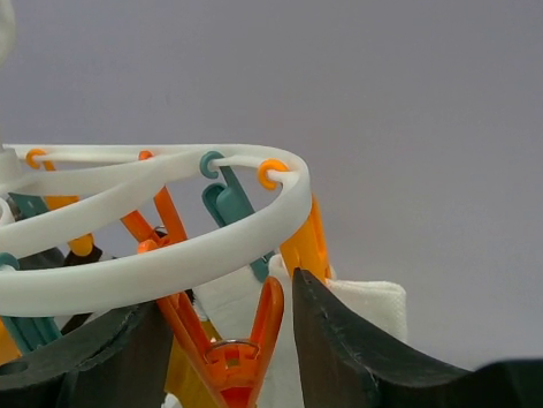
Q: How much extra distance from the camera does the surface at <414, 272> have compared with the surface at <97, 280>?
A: roughly 38.8 cm
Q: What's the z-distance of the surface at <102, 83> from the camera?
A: roughly 49.6 cm
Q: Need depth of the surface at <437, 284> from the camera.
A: roughly 48.9 cm
